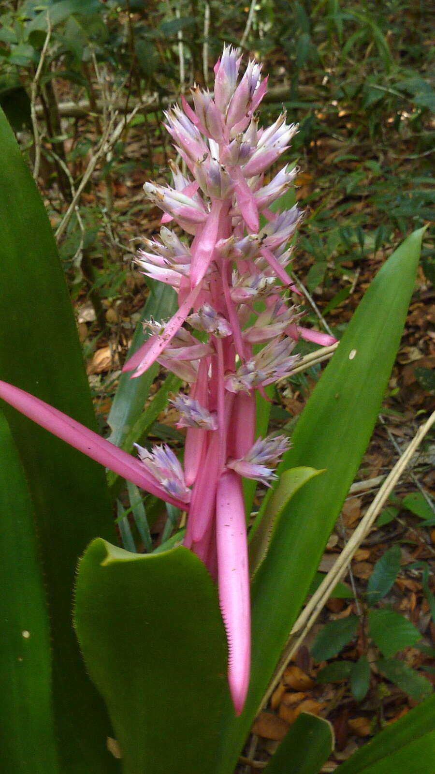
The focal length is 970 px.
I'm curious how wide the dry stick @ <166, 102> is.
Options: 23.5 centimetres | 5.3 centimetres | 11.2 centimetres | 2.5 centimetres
2.5 centimetres
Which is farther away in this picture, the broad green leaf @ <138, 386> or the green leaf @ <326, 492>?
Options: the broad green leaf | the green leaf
the broad green leaf
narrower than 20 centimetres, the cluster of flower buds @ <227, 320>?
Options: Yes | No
Yes
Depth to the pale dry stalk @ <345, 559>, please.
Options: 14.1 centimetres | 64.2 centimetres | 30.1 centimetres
64.2 centimetres
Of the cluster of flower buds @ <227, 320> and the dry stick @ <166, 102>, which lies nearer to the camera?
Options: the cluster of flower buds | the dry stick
the cluster of flower buds
